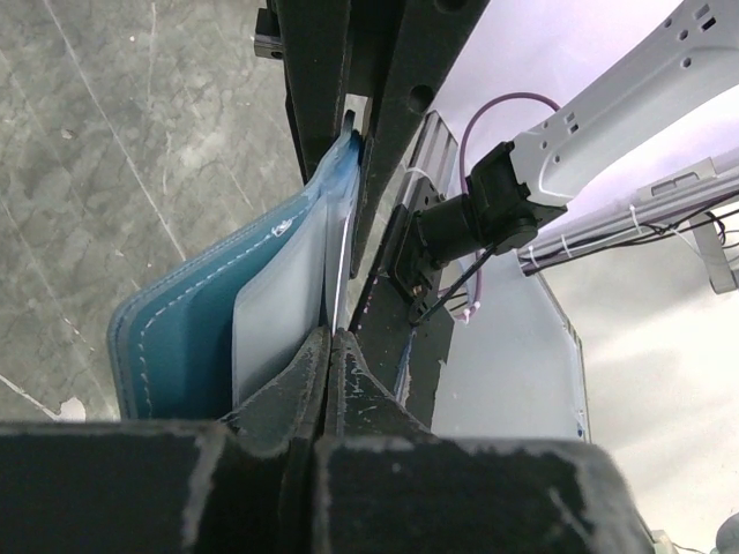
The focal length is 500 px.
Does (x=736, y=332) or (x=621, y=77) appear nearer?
(x=621, y=77)

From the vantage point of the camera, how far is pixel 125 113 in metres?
0.293

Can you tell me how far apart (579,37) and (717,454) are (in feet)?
4.231

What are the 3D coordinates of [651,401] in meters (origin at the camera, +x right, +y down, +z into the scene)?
(0.723, 0.318, 1.287)

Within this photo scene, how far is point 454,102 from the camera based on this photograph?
750 millimetres

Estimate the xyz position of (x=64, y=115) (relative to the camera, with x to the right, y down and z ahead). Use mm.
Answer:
(-163, -86, 259)

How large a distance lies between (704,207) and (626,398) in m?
0.728

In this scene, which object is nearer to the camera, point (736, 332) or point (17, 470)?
point (17, 470)

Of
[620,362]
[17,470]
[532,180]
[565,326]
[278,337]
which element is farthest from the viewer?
[620,362]

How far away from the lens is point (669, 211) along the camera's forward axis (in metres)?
0.744

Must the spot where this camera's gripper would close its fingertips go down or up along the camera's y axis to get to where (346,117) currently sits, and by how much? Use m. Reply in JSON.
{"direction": "up", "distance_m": 0.074}

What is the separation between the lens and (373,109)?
162mm

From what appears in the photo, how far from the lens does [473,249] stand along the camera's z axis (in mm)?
521

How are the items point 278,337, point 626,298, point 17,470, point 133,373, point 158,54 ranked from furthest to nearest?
point 626,298 → point 158,54 → point 278,337 → point 133,373 → point 17,470

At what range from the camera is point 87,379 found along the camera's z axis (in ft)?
0.738

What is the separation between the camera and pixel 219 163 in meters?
0.344

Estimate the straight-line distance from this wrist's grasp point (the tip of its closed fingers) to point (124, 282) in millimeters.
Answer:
160

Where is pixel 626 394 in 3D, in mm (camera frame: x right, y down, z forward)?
(658, 301, 1288)

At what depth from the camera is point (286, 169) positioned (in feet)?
1.330

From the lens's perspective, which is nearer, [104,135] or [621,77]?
[104,135]

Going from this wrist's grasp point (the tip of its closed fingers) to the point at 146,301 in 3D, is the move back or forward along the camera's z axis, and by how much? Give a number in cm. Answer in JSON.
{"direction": "back", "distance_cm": 5.0}

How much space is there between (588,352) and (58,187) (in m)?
1.193

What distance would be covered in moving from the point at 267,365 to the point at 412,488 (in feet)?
0.305

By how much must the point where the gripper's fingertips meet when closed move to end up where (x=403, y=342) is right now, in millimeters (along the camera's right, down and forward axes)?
(41, 41, 310)

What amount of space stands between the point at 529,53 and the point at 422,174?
0.778 feet

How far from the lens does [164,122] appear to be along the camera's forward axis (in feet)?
1.033

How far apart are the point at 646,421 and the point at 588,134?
121.6 cm
